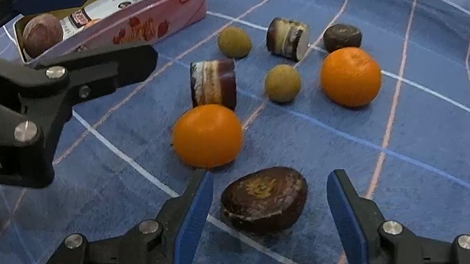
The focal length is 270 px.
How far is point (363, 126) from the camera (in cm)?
17.9
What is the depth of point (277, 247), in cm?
11.9
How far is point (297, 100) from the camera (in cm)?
19.4
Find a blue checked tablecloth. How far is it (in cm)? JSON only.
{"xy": [417, 155], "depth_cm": 16.2}
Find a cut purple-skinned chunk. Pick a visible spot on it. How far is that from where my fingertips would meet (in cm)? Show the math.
Where the fingertips would meet: pixel (270, 179), depth ≈ 12.9 cm
Cut purple-skinned chunk: pixel (213, 83), depth ≈ 16.2 cm
Forward = object depth - fingertip depth = 16.2 - 12.9 = 3.3 cm
Right of the fingertips ≈ -3.5 cm
Down from the fingertips ≈ -5.0 cm
Total distance = √(forward² + right² + down²) = √(3.3² + (-3.5)² + (-5.0)²) = 6.9 cm
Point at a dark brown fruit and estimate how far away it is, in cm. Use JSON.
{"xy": [264, 200], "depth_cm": 11.2}
